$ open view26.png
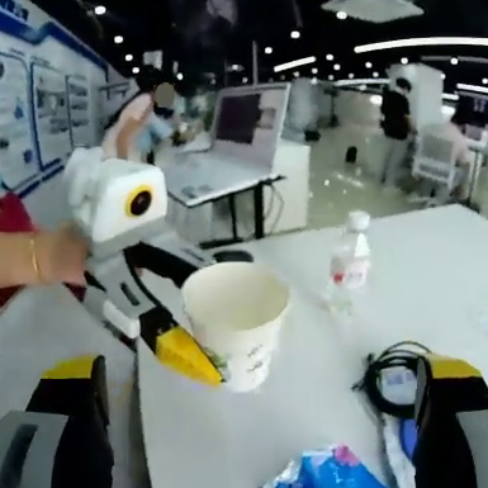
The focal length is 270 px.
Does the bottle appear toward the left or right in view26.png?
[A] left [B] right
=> [B] right
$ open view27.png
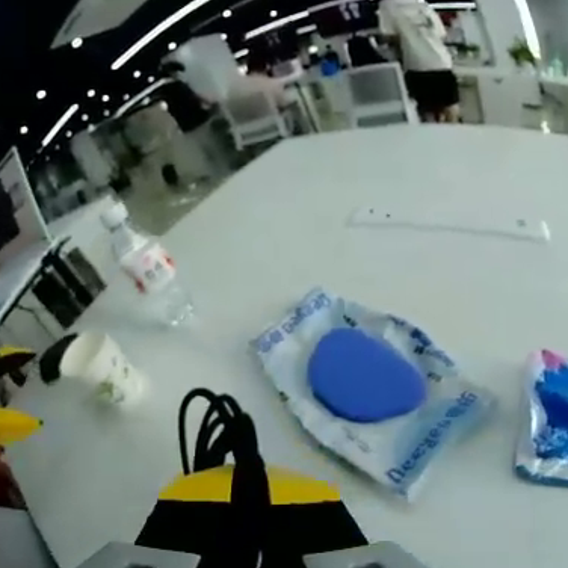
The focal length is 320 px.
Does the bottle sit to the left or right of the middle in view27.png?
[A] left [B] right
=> [A] left
